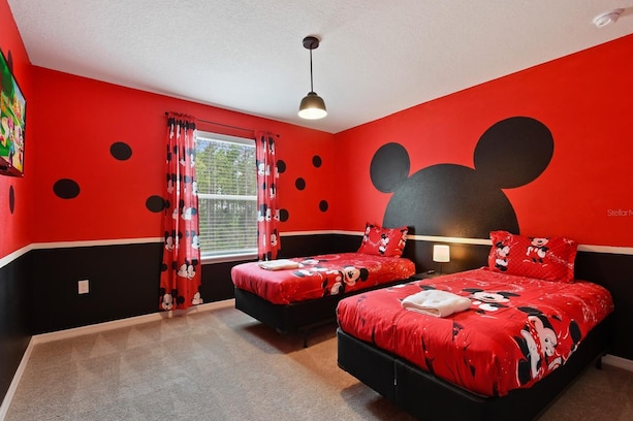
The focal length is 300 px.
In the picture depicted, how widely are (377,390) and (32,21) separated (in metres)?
3.60

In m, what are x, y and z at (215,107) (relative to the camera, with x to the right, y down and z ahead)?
(-1.38, -1.39, 4.02)

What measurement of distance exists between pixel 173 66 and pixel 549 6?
3148 millimetres

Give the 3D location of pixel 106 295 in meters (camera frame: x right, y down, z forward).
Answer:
(-2.27, 0.92, 3.18)

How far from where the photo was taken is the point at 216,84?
131 inches

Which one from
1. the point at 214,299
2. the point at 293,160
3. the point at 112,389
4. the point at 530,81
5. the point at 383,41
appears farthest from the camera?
the point at 293,160

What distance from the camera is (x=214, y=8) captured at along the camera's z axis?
210 centimetres

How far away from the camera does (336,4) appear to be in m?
2.07

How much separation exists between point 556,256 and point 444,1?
2260 millimetres

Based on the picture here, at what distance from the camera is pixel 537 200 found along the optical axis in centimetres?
291

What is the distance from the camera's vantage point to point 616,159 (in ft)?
8.16

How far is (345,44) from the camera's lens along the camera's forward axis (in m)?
2.56

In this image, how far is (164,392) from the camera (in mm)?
2073

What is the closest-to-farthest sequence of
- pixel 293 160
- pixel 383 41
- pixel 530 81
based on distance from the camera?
pixel 383 41, pixel 530 81, pixel 293 160

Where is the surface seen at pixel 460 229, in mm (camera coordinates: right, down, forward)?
(1680, 225, 3489)

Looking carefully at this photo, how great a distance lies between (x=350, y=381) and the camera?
2.21 m

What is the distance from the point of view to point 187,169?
3.67m

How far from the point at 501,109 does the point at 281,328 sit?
3.18 meters

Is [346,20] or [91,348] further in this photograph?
[91,348]

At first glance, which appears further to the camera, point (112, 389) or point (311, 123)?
point (311, 123)

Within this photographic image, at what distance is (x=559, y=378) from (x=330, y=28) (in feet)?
9.37

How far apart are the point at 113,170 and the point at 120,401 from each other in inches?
93.1

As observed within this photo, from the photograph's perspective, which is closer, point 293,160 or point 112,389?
point 112,389
